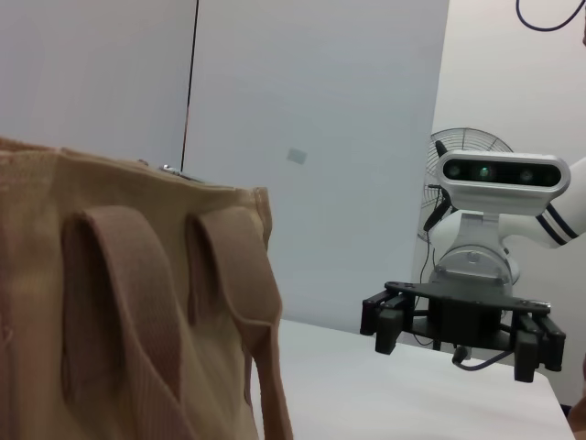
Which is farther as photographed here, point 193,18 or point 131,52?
point 193,18

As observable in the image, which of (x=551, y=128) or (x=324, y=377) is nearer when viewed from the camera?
(x=324, y=377)

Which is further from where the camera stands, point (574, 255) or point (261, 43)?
point (574, 255)

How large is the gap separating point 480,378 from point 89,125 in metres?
0.58

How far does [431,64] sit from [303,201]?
0.904 ft

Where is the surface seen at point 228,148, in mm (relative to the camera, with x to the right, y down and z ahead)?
(-96, -121, 914)

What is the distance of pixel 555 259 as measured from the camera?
256.9cm

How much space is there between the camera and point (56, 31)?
0.61m

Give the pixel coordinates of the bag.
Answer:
[128, 312]

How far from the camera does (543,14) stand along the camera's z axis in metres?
2.50

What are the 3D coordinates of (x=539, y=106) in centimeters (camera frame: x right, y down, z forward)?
(114.0, -52.2, 254.2)

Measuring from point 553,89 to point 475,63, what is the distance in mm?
358

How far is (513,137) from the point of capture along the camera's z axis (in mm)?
2581

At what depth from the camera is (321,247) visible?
0.87 meters

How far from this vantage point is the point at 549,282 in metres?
2.58

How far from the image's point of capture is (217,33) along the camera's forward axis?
91.0 centimetres

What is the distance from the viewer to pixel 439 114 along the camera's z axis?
8.709ft

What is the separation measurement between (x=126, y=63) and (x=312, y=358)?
456 millimetres
